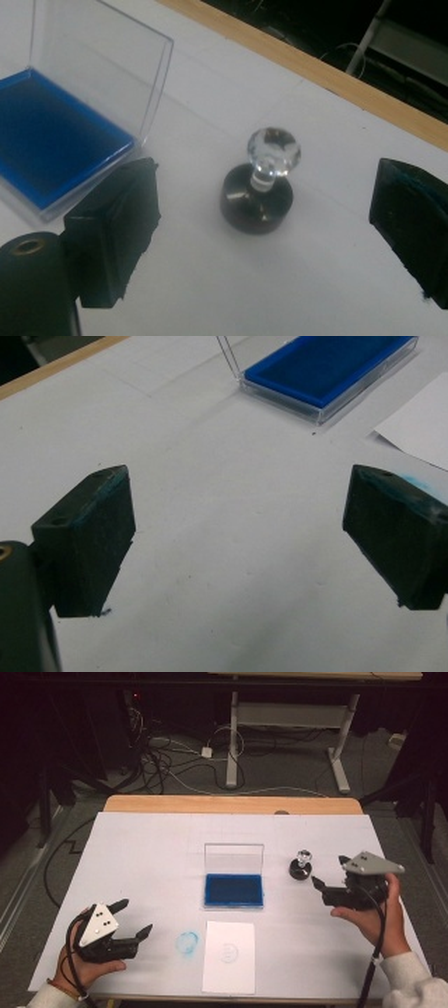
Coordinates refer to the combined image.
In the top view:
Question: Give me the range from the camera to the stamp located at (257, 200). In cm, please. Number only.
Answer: 21.7

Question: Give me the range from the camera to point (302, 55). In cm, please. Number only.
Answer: 44.7

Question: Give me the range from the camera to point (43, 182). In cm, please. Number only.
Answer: 21.0

